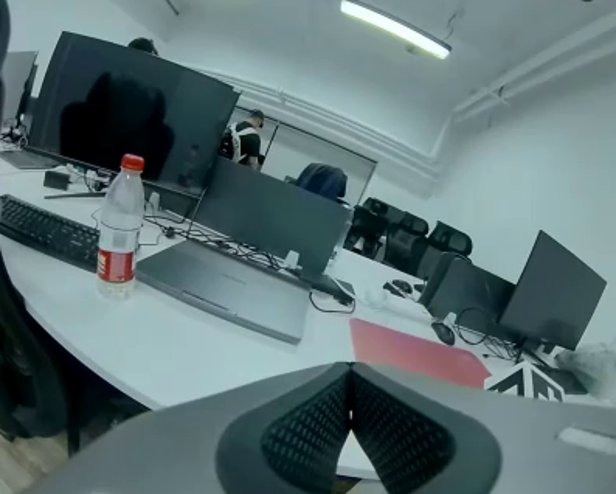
Input: what depth is pixel column 410, row 114 at
Tell me briefly.
Output: Looks like 2.94 metres.
Input: How far away from the viewer does the desk mat sit? Tell me briefly.
Output: Approximately 0.52 metres.
Input: Estimate depth: pixel column 247, row 47. Answer in a sentence.
Output: It's about 3.01 metres away.
